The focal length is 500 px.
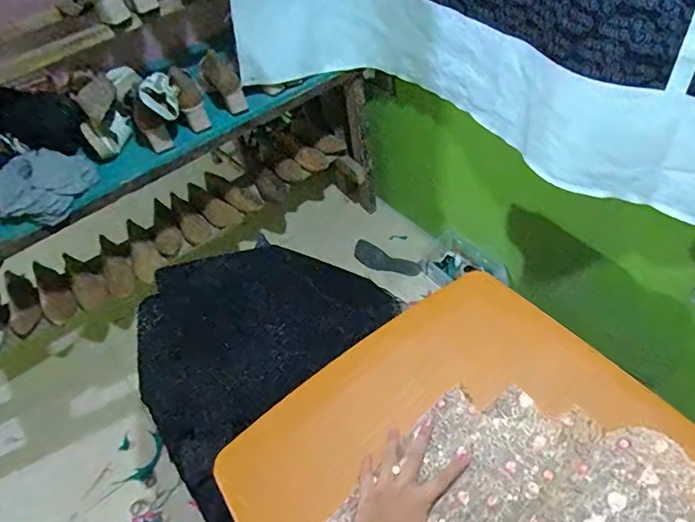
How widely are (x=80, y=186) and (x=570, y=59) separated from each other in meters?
0.991

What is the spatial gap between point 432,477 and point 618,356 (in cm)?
108.3

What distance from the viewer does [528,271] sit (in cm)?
147.7

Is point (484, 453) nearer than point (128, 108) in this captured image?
Yes

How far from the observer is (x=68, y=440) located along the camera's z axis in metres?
1.423

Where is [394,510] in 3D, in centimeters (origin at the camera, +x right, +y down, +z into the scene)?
(4.9, 25.6, 51.5)

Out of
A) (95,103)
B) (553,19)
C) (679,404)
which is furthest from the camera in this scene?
(679,404)

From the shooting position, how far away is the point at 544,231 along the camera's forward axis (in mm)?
1410

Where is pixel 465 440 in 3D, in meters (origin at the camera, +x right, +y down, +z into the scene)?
(0.137, 0.207, 0.570)

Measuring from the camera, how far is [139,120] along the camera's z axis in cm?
121.1

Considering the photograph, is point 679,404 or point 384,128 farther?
point 384,128

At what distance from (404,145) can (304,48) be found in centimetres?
48.5

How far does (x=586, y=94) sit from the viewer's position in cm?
84.0

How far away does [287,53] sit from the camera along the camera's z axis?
125.7 cm

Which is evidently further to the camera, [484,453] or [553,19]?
[553,19]

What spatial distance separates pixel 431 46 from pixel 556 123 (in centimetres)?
39.5

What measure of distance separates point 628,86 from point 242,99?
0.868m

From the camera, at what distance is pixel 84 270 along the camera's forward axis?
160.9cm

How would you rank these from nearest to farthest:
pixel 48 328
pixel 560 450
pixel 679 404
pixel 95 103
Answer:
pixel 560 450 → pixel 95 103 → pixel 679 404 → pixel 48 328

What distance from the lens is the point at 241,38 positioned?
1176mm

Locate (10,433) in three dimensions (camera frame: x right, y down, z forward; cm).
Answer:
(-89.4, 46.1, 142.0)

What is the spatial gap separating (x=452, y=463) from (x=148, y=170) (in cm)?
94.6

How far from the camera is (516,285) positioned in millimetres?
1513
